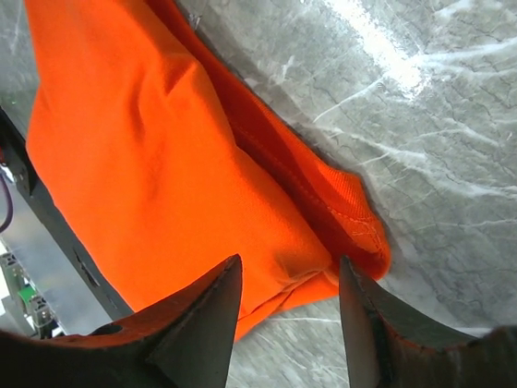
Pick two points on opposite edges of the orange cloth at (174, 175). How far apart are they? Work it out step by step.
Actual span: about 21.8 cm
Edges: (32, 39), (307, 302)
Span in the image = sqrt((307 - 32)^2 + (302 - 39)^2) = 381 px
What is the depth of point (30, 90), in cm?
34.1
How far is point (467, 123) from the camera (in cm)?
11.8
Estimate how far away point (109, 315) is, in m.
0.48
